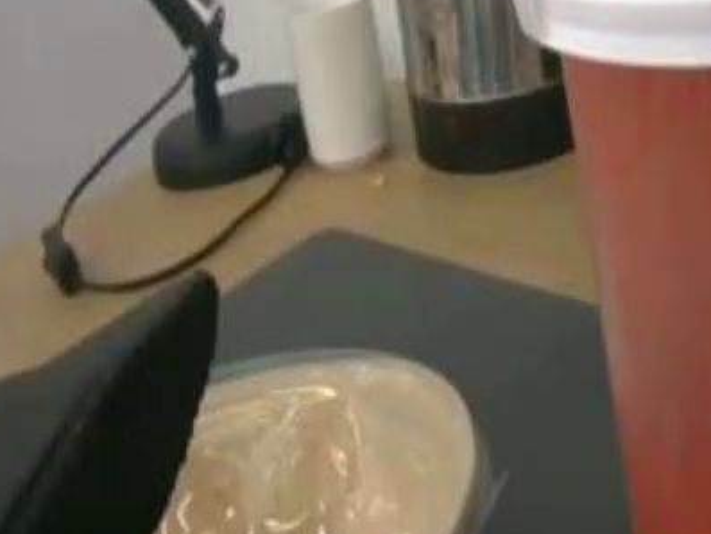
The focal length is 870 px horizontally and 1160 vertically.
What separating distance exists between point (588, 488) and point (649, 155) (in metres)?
0.225

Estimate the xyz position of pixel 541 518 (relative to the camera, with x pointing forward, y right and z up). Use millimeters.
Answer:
(340, 75, -75)

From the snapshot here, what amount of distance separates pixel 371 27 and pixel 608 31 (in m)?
0.551

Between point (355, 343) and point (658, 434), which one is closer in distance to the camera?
point (658, 434)

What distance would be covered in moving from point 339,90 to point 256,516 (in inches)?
15.67

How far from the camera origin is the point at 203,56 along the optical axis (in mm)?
782

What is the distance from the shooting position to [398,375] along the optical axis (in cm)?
30.5

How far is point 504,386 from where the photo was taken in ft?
1.366

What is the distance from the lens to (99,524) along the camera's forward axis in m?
0.099

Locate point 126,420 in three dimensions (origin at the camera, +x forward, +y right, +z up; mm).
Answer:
(105, -25, -13)

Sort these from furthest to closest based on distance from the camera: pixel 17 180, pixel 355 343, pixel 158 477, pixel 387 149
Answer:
pixel 17 180, pixel 387 149, pixel 355 343, pixel 158 477

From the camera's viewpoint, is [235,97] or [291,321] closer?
[291,321]

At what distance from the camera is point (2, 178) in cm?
115.5

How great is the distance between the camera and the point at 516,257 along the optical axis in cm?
51.6

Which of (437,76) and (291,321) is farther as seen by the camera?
(437,76)

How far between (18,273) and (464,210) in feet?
1.130

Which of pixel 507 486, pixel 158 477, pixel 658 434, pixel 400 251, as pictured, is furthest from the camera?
pixel 400 251

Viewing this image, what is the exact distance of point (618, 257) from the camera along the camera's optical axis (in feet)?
0.523

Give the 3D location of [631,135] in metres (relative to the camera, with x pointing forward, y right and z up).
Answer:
(0.142, 0.047, 0.017)

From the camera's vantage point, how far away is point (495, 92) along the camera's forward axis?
0.610m

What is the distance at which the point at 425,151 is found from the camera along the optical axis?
664 millimetres

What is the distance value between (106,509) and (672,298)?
0.098 meters
